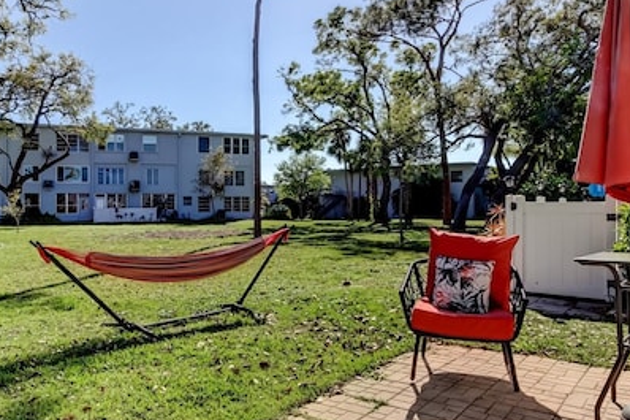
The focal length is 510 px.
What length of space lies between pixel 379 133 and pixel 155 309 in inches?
562

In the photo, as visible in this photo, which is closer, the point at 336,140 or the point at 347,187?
the point at 336,140

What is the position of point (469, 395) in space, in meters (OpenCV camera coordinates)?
(1.04, 1.27, 3.59)

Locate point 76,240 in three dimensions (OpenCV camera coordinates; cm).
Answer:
(-776, 98, 1607)

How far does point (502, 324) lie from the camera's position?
3.57m

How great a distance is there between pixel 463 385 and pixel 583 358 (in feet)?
4.30

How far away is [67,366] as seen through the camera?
12.5 ft

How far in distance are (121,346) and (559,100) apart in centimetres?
1370

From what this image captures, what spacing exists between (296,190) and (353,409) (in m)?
30.6

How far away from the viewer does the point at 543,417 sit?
3.23 meters

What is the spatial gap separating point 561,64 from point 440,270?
13677mm

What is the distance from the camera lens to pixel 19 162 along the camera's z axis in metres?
29.1

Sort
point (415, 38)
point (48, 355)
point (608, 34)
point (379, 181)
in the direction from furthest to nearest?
point (379, 181)
point (415, 38)
point (48, 355)
point (608, 34)

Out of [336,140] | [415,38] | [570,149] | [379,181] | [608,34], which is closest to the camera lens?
[608,34]

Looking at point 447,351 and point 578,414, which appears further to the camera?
point 447,351

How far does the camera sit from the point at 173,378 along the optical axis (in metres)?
3.67

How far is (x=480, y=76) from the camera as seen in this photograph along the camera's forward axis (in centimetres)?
1846

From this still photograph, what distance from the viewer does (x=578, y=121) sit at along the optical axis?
47.3 feet

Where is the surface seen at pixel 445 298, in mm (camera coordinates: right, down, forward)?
(990, 682, 4021)

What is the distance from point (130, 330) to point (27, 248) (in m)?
9.80

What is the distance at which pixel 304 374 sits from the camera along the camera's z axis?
3861 mm

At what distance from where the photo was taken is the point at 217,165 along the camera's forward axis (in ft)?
113

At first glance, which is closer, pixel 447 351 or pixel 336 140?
pixel 447 351
